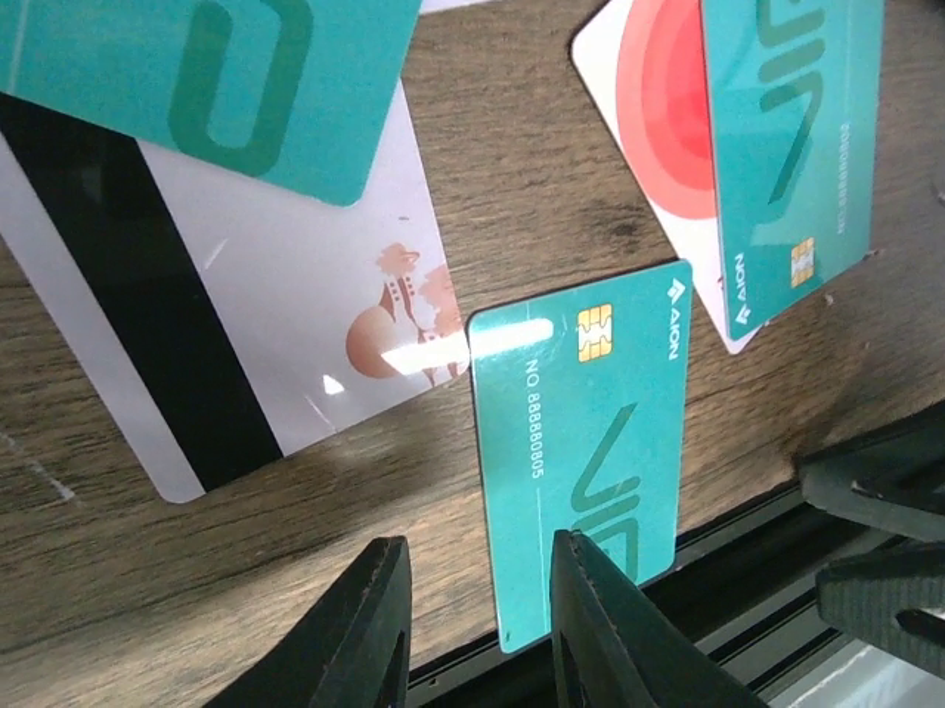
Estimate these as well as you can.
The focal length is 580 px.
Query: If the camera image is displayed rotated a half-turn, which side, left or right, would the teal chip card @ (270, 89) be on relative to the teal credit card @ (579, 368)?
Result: right
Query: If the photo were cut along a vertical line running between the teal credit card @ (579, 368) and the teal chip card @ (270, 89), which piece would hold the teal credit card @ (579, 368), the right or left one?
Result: right
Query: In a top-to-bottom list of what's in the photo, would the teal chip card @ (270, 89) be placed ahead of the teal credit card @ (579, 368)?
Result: yes
